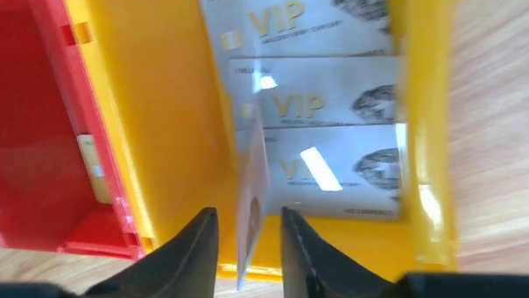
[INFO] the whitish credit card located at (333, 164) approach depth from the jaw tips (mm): 47
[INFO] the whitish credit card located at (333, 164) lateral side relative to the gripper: right
